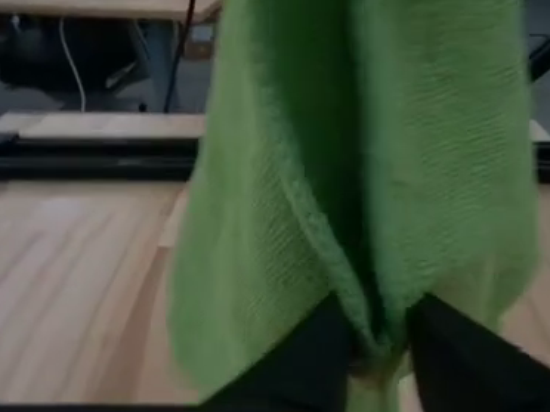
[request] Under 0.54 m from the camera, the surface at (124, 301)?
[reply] yes
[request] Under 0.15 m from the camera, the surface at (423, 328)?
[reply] yes
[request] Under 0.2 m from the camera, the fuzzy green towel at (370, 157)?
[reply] yes
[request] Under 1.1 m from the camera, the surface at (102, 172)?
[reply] yes
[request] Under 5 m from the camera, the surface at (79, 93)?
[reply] yes
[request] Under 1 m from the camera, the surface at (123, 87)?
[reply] no
